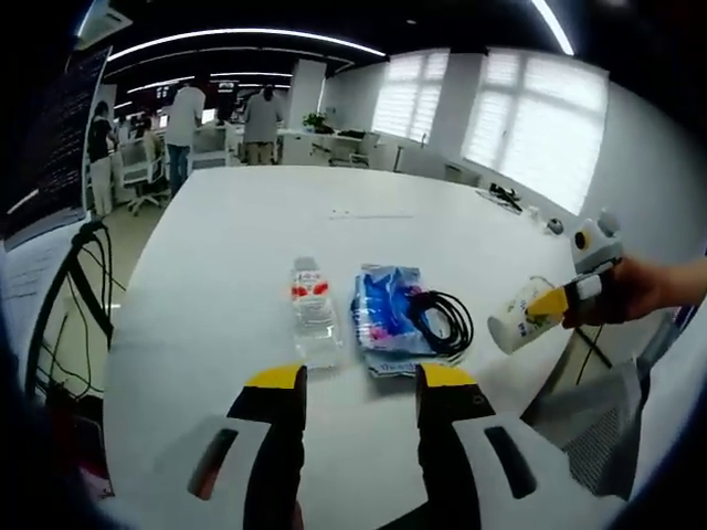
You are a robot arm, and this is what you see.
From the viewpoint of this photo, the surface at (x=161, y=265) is 0.31 m away.
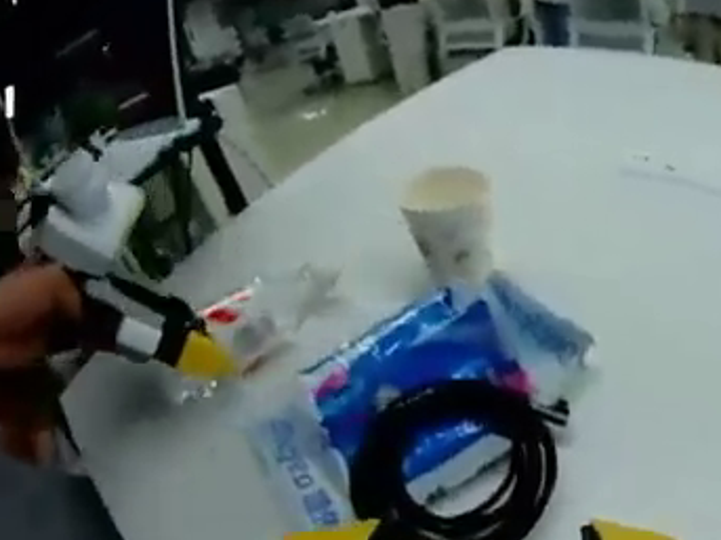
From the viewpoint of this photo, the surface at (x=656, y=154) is 0.43 m away.
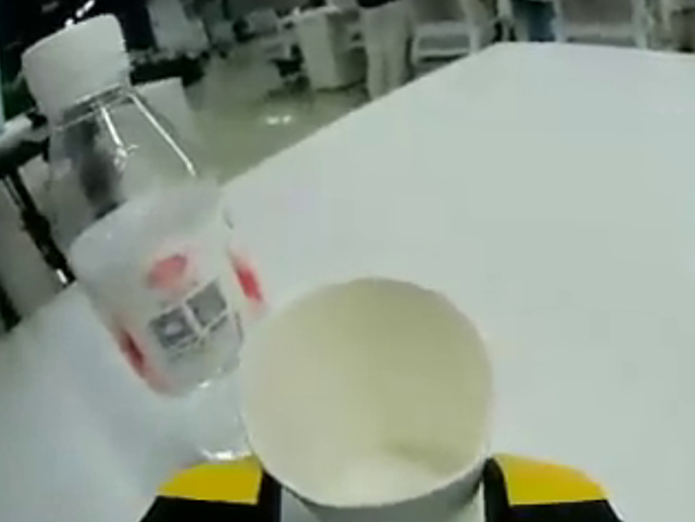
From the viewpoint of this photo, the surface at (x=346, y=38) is 3.54 m away.
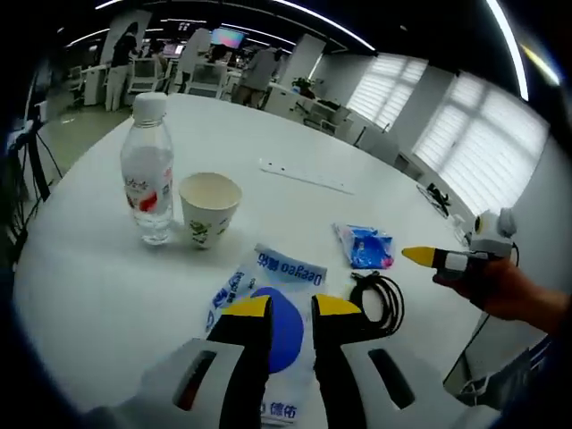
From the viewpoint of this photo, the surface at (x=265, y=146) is 0.54 m away.
